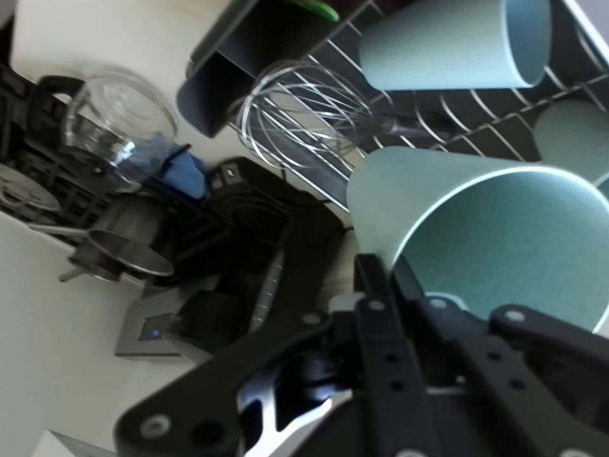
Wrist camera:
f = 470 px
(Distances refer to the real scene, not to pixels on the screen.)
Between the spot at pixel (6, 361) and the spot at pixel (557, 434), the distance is 155.2 centimeters.
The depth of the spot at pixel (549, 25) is 35.1 centimeters.
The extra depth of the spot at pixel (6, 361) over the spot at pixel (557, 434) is 123.0 centimeters.
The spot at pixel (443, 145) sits 52.8 centimeters from the camera.
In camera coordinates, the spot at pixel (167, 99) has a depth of 71.7 centimeters.
